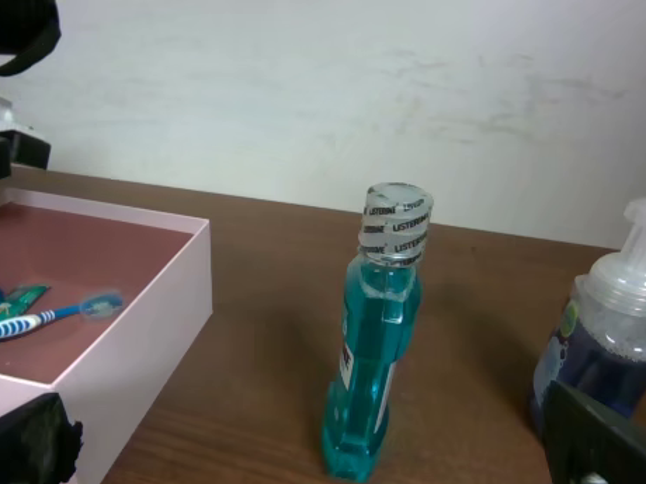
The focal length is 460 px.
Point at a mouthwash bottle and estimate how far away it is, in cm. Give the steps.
Location: (382, 286)
Opposite edges: (342, 326), (410, 337)
Size in pixels = sqrt((410 - 342)^2 + (337 - 326)^2) = 69 px
Physical size: about 3.3 cm
Depth = focal length * physical size / size in pixels = 460 * 3.3 / 69 = 22.0 cm
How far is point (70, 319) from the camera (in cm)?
39.1
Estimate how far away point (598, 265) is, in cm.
27.3
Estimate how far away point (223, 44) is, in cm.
56.3
